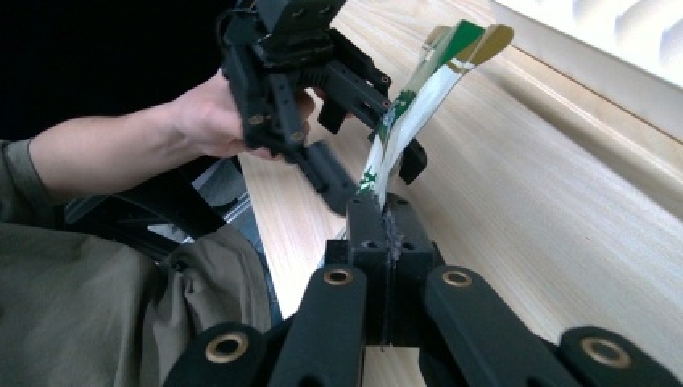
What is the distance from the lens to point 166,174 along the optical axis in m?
0.529

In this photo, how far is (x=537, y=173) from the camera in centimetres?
20.4

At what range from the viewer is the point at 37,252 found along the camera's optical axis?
14.00 inches

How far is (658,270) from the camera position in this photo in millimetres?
154

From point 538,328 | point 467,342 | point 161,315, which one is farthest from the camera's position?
point 161,315

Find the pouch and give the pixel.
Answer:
(419, 79)

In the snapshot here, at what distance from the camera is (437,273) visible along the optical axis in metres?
0.071

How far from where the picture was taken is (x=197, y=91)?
0.285 metres

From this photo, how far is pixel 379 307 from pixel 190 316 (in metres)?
0.325

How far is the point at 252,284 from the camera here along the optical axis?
14.80 inches

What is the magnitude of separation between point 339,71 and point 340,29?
22.2 centimetres

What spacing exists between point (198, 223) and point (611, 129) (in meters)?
0.555

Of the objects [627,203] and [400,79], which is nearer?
[627,203]

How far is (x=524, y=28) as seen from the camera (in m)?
0.216

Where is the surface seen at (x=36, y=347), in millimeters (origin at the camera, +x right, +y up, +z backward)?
(-251, -127, -287)

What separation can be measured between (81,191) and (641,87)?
1.758ft

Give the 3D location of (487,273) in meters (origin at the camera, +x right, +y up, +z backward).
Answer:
(0.080, -0.044, -0.191)

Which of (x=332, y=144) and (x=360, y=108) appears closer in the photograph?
(x=360, y=108)
